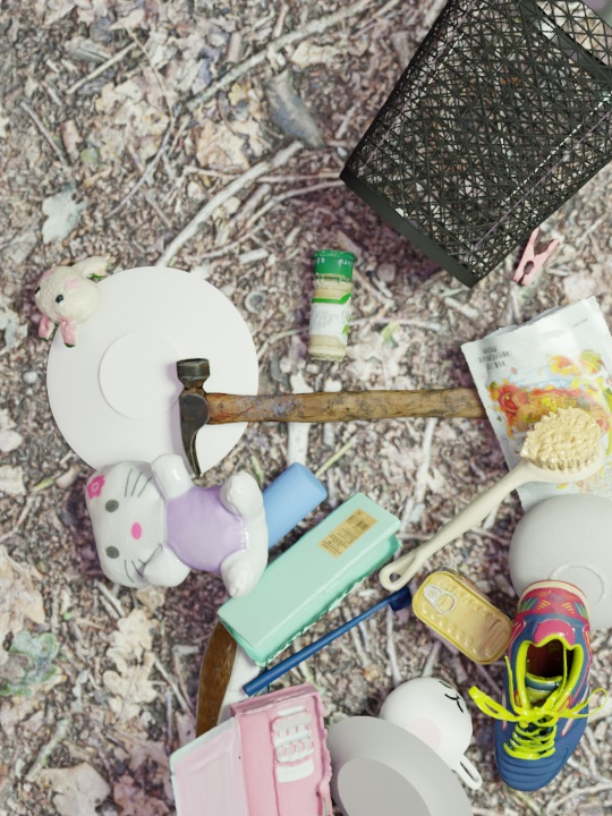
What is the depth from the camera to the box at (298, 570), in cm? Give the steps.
Opposite edges: (237, 644), (391, 513)
Actual size across the line of sight ~ 19.2 cm
Size in the image = sqrt((391 - 237)**2 + (644 - 513)**2) = 202 px
Focal length ~ 1040 px
Distance from the camera = focal length * actual size / size in the image = 1040 * 19.2 / 202 = 98.9 cm
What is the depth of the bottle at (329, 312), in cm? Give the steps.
Opposite edges: (335, 249), (327, 361)
Actual size across the line of sight ~ 11.2 cm
Size in the image = sqrt((335 - 327)**2 + (361 - 249)**2) = 112 px
Distance from the camera = focal length * actual size / size in the image = 1040 * 11.2 / 112 = 104.0 cm
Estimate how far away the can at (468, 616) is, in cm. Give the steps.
Opposite edges: (422, 581), (505, 652)
Actual size across the line of sight ~ 10.6 cm
Size in the image = sqrt((505 - 422)**2 + (652 - 581)**2) = 109 px
Distance from the camera = focal length * actual size / size in the image = 1040 * 10.6 / 109 = 101.1 cm
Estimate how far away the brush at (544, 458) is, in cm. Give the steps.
Opposite edges: (378, 575), (605, 442)
Actual size across the line of sight ~ 24.7 cm
Size in the image = sqrt((605 - 378)**2 + (575 - 442)**2) = 263 px
Distance from the camera = focal length * actual size / size in the image = 1040 * 24.7 / 263 = 97.7 cm
